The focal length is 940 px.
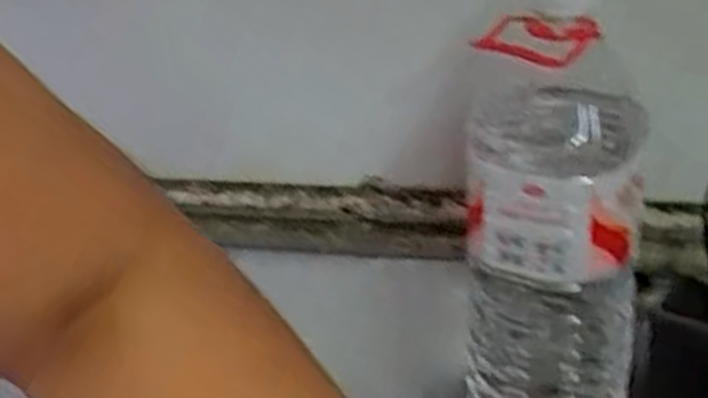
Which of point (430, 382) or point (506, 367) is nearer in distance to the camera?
point (506, 367)

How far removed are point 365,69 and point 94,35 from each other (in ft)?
0.694

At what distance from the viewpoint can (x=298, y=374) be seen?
0.361 metres

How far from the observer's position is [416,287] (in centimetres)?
71.1

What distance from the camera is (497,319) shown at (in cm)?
55.8

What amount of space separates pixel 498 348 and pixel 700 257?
17.1cm

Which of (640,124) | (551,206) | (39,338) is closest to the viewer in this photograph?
(39,338)

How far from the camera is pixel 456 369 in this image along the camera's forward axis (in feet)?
2.418

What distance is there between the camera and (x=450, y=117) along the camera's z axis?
61.9cm

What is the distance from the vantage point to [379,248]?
27.21 inches

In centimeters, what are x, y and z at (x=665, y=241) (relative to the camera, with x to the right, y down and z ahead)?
(21.9, 3.0, 64.7)

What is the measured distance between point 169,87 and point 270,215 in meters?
0.127

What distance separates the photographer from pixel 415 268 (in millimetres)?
697

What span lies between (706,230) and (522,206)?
0.196m

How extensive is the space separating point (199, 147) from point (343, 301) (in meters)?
0.168

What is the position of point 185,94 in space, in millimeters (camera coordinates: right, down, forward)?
(-128, -80, 727)

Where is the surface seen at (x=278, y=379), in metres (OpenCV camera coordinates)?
(-0.028, 0.068, 0.357)

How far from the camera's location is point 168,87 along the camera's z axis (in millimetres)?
728

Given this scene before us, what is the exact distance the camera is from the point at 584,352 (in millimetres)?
546

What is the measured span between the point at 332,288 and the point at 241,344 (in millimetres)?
405

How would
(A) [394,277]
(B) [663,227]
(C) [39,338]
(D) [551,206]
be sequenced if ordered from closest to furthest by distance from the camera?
(C) [39,338] < (D) [551,206] < (B) [663,227] < (A) [394,277]

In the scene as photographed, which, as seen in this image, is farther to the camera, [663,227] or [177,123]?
[177,123]

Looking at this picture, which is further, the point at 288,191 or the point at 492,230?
the point at 288,191
